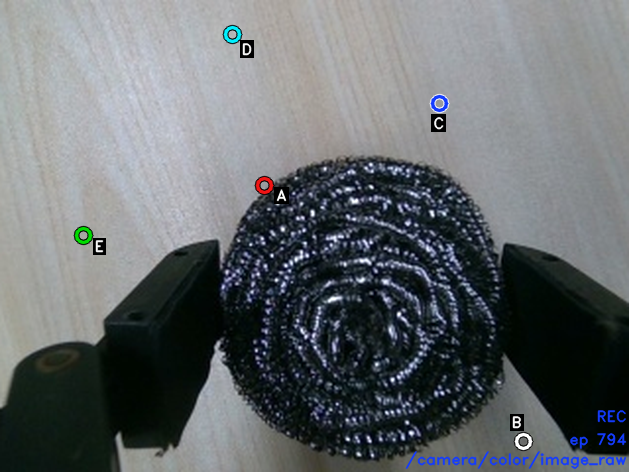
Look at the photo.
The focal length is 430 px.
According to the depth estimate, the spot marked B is 11.1 cm from the camera.
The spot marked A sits 11.3 cm from the camera.
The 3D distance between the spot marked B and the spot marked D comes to 13.2 cm.
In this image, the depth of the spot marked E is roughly 11.7 cm.
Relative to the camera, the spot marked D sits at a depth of 11.3 cm.
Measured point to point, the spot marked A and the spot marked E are 5.2 cm apart.
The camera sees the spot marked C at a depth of 11.0 cm.
